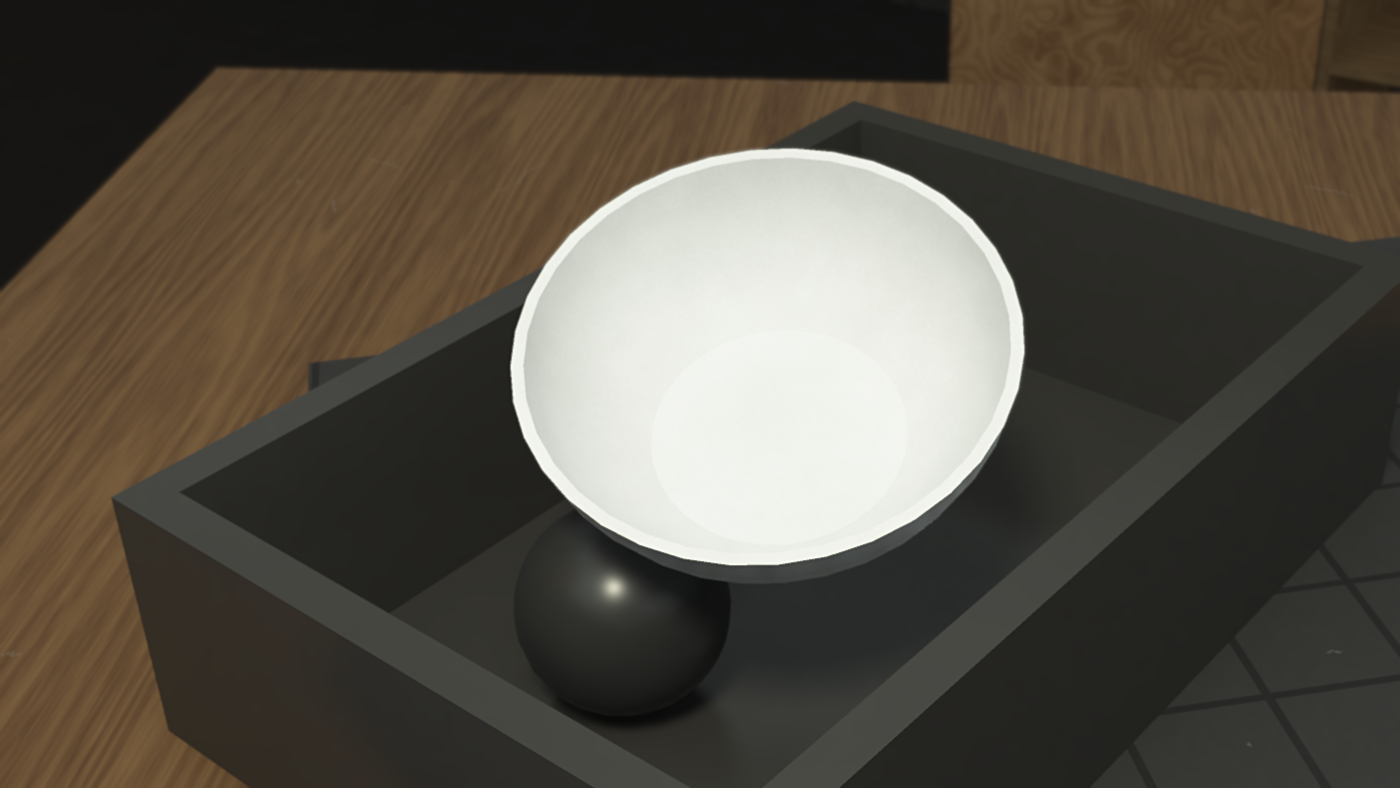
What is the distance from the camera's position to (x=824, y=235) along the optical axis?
1.653ft

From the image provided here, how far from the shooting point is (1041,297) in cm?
62.1

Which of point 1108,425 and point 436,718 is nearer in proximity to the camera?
point 436,718

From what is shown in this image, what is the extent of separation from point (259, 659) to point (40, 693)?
0.350 ft

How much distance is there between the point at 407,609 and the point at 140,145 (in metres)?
2.409

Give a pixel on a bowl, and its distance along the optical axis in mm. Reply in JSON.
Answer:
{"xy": [768, 364], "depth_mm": 506}

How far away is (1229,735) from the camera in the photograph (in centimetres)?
48.6

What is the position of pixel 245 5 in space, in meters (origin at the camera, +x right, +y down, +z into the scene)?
(-0.783, -0.670, 3.288)

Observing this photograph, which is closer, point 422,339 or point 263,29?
point 422,339

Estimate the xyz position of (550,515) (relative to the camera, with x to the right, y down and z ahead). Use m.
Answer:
(-0.045, 0.037, 0.576)

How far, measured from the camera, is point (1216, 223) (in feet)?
1.852

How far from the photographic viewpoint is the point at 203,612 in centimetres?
45.7

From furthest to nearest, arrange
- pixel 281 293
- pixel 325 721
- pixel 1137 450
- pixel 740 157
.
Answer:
pixel 281 293, pixel 1137 450, pixel 740 157, pixel 325 721

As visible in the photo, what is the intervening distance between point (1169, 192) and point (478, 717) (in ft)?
0.980

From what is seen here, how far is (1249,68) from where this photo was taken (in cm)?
225.4

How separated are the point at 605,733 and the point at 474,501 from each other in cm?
9.1

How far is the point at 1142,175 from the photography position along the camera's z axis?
76.7 cm

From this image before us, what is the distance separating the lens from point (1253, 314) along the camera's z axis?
1.868 ft
